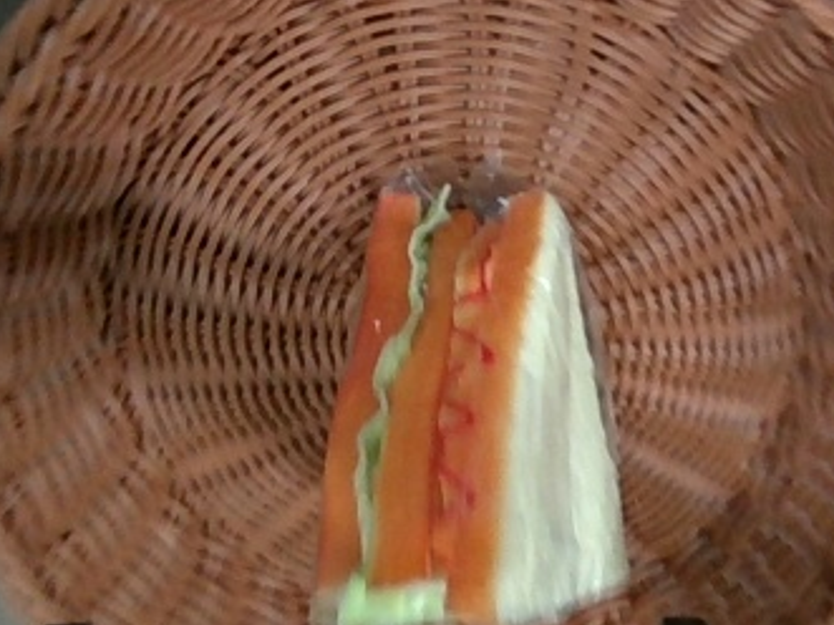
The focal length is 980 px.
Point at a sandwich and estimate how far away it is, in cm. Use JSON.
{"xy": [472, 495], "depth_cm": 21.3}
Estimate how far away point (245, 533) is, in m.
0.31
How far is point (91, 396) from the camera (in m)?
0.28
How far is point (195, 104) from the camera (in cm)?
26.6
